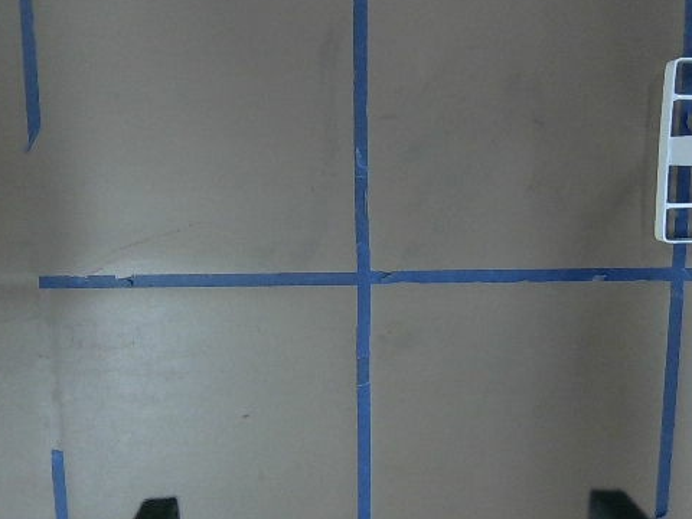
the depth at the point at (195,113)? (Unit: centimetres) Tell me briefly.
I'd say 50 centimetres.
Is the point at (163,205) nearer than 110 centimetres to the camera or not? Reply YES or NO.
YES
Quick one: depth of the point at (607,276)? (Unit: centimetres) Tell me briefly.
It's 51 centimetres away.
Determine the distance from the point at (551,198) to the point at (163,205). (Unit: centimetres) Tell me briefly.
29 centimetres
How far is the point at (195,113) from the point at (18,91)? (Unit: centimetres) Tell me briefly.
~13 centimetres
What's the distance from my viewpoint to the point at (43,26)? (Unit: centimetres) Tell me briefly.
49 centimetres from the camera.
